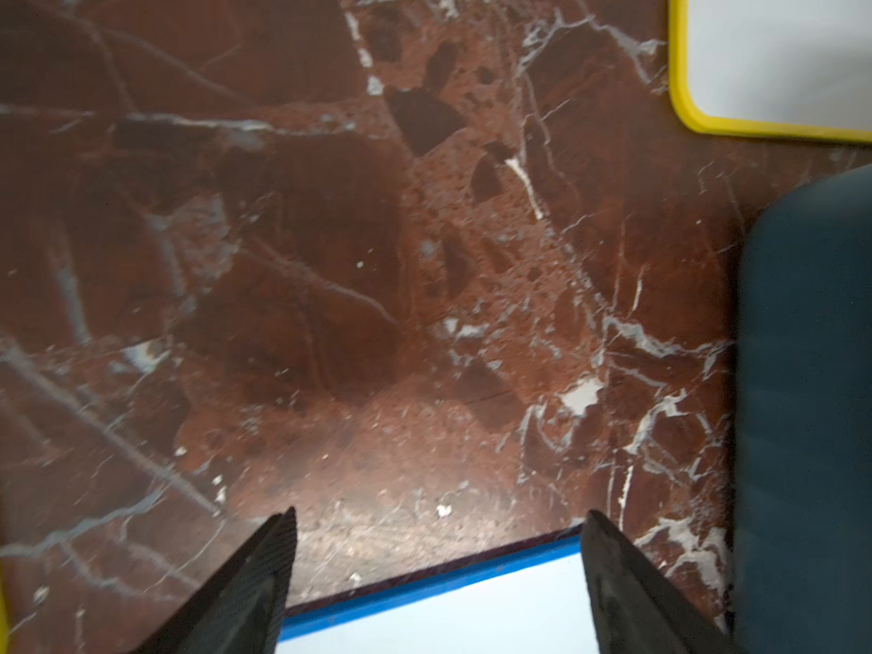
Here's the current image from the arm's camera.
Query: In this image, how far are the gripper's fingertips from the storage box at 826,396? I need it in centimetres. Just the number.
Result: 16.9
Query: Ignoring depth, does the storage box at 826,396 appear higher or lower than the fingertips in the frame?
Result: higher
